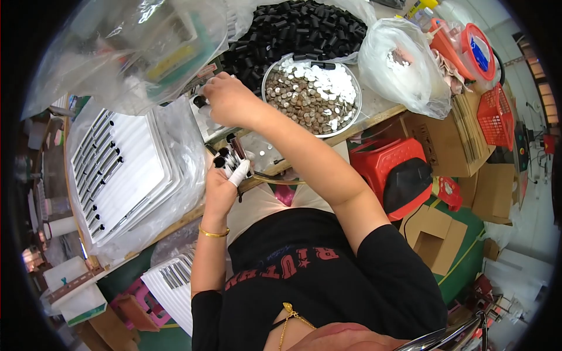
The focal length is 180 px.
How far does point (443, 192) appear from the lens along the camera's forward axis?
99.5 centimetres

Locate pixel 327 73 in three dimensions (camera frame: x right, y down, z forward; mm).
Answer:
(88, -259, 361)

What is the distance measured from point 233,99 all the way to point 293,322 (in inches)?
12.20

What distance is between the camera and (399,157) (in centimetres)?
60.7

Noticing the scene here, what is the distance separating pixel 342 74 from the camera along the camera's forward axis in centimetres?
37.0

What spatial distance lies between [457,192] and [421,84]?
127.3cm

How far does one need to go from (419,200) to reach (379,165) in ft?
0.832

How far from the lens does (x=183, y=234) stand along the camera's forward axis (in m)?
0.678

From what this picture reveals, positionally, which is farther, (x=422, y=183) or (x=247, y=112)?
(x=422, y=183)

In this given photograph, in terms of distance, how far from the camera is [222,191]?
10.79 inches

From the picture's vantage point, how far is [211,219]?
288 millimetres

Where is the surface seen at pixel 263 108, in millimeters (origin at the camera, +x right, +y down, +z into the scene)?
(-34, -101, 227)

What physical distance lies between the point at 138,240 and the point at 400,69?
34.49 inches

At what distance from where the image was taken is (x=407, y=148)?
60.5 centimetres

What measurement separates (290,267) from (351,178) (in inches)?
6.69

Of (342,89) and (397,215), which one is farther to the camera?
(397,215)

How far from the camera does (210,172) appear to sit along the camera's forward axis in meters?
0.276

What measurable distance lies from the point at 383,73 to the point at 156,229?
64.4 cm

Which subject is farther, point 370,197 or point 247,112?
point 370,197

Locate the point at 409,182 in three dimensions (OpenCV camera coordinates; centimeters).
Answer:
(42.9, -0.6, 54.4)

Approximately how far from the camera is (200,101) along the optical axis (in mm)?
255

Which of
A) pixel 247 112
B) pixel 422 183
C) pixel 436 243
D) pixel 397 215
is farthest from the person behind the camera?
pixel 436 243

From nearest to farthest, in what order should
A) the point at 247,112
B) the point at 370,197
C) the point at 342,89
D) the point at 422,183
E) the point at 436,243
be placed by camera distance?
the point at 247,112, the point at 370,197, the point at 342,89, the point at 422,183, the point at 436,243
